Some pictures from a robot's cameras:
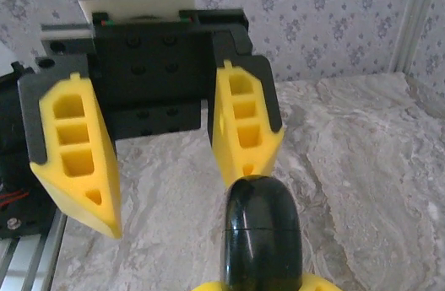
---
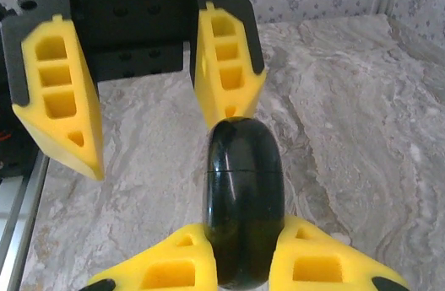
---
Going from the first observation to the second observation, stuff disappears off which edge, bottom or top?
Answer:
top
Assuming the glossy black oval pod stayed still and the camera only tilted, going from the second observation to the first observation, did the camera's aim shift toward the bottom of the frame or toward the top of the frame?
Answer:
toward the top of the frame
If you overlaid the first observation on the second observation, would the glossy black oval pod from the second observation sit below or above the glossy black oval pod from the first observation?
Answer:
above
